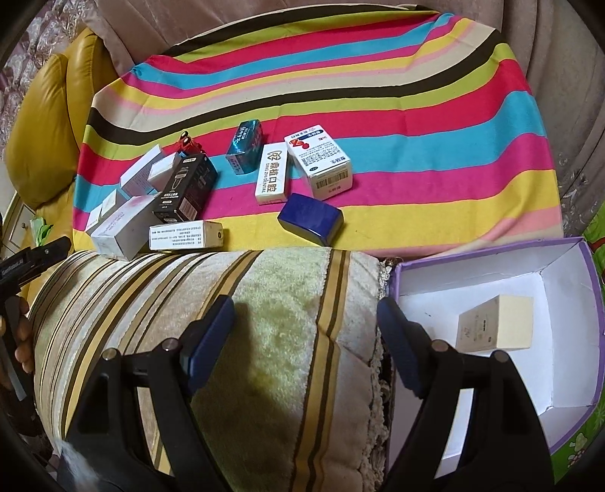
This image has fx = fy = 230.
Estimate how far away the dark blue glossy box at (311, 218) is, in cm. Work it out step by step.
Physical size ≈ 5.1 cm
Edges: (284, 206), (338, 231)
Apparent size = √((338 − 284)² + (231 − 206)²) = 60 px
Depth = focal length × physical size ÷ apparent size = 230 × 5.1 ÷ 60 = 19.6 cm
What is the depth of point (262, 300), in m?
0.13
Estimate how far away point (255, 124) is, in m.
0.26
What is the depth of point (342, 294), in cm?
14.4
